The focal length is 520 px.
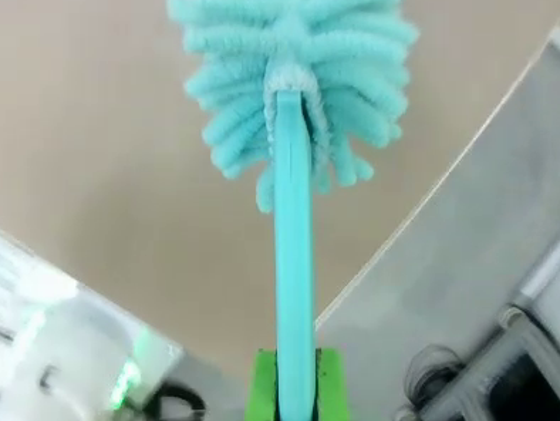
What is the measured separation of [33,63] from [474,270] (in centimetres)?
121.8

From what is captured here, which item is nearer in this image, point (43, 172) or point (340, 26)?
point (340, 26)

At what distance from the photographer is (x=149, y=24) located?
41.1 centimetres

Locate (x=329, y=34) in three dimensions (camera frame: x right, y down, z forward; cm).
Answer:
(1.3, -4.7, 13.4)

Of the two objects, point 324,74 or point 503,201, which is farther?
point 503,201

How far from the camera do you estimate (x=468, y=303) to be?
137.5cm

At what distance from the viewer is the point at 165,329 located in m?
0.51

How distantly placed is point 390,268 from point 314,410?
1274mm

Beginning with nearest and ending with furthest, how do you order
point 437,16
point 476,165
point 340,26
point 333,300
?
point 340,26 → point 437,16 → point 333,300 → point 476,165

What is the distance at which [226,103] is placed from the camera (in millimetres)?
145

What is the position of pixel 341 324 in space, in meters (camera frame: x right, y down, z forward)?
(0.176, 0.320, 1.431)

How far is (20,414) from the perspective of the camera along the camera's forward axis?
44.3 centimetres

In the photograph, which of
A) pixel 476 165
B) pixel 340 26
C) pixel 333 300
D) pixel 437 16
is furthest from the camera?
pixel 476 165

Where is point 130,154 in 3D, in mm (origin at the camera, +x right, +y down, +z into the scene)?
(-134, -51, 453)

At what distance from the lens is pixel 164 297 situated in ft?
1.64

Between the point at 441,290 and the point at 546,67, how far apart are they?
0.65m

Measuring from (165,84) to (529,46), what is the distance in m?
0.31

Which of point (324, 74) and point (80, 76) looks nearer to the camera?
point (324, 74)

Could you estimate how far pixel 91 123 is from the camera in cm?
44.5

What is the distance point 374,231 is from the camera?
46.0cm

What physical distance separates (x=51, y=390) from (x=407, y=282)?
1051 mm

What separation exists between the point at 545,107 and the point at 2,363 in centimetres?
129.9

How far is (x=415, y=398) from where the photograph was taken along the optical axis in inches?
59.40
